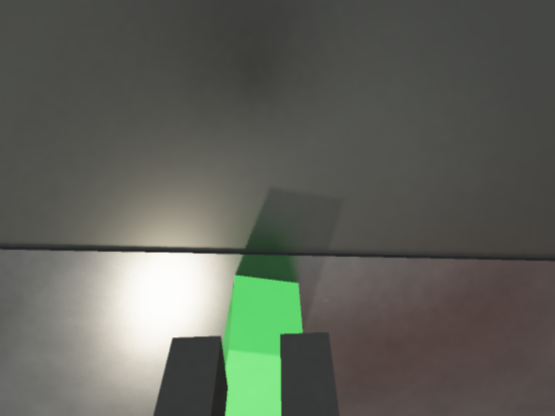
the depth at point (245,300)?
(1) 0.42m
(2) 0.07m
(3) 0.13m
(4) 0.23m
(4) 0.23m

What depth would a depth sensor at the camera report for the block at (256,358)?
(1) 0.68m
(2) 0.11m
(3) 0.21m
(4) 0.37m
(3) 0.21m

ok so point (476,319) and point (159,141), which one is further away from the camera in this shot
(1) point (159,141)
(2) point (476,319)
(2) point (476,319)

